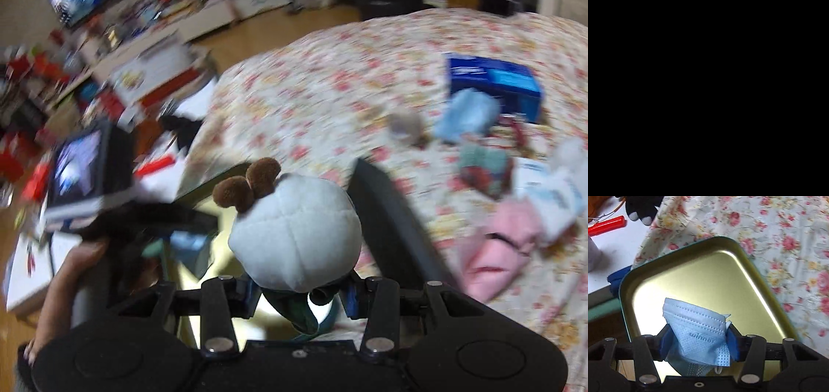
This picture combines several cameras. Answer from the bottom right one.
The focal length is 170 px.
Q: Between the gold-lined tin tray located at (766, 284) and the folded blue face mask located at (698, 329), which is at greater depth?
A: The gold-lined tin tray
Q: Between pixel (767, 295) and pixel (695, 214), which is at greater depth?
A: Pixel (695, 214)
Q: Between pixel (656, 343) and pixel (698, 229), which is at greater depth?
A: Pixel (698, 229)
Q: Between pixel (734, 207) and pixel (824, 238), which is at greater depth?
A: Pixel (734, 207)
